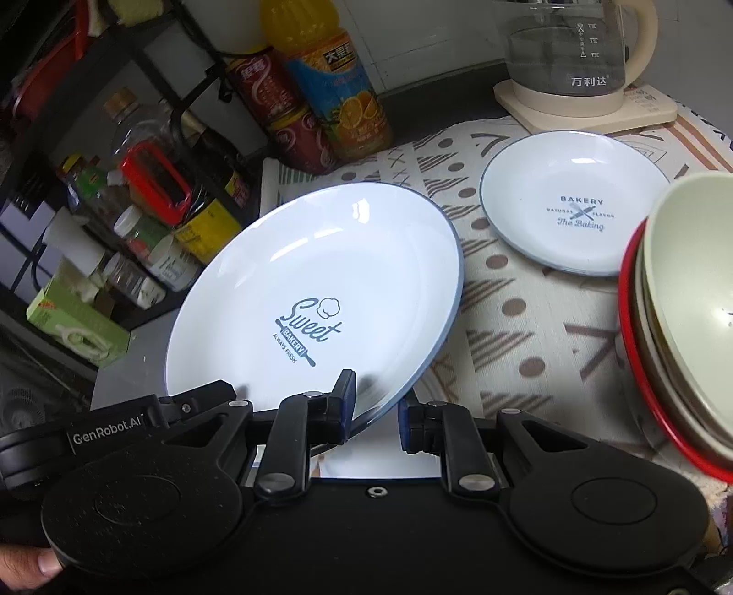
Question: Find the distance between the large white plate at [315, 293] and the camera.
Answer: About 20.8 cm

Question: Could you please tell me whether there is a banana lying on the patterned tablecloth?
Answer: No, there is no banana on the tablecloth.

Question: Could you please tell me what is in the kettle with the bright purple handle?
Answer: The kettle's handle is beige, not purple.

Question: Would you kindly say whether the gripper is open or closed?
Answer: Nearly closed, with a small gap around the plate's edge.

Question: i need the depth for the smaller plate at [572, 201]
Answer: About 25.6 cm

